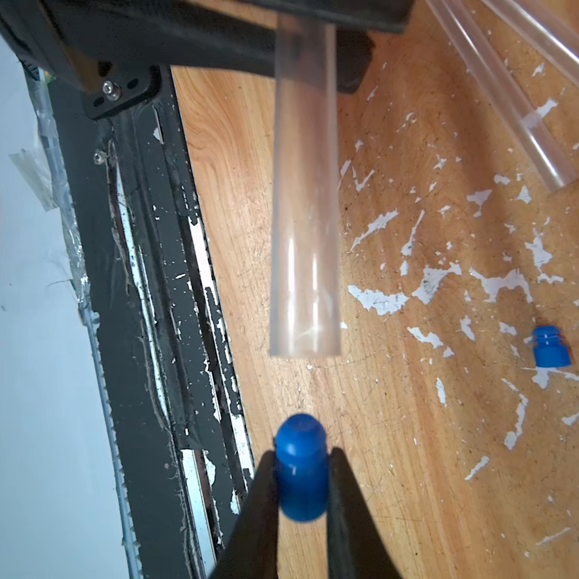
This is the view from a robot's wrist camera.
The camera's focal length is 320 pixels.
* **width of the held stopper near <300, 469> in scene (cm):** 1.3
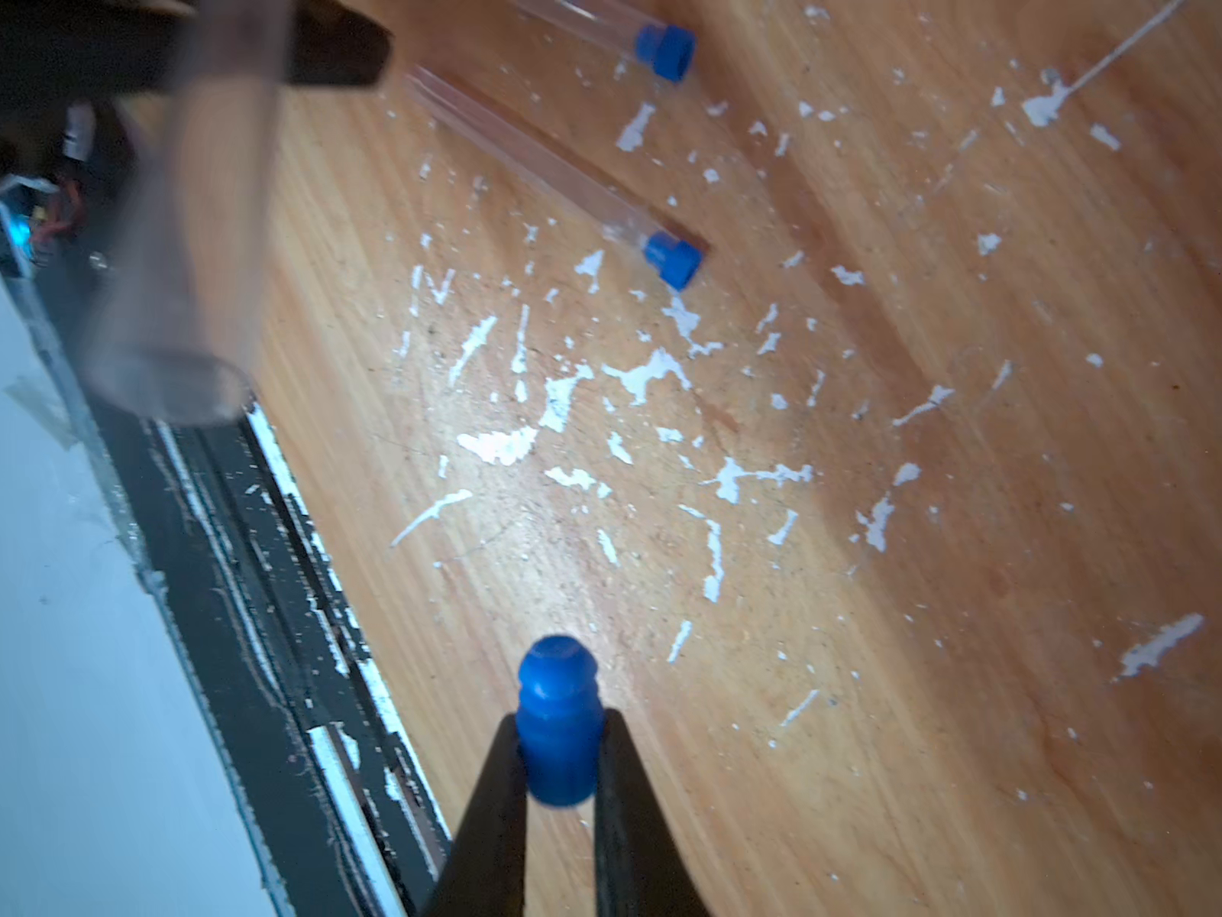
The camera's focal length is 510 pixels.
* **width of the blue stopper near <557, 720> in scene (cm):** 1.5
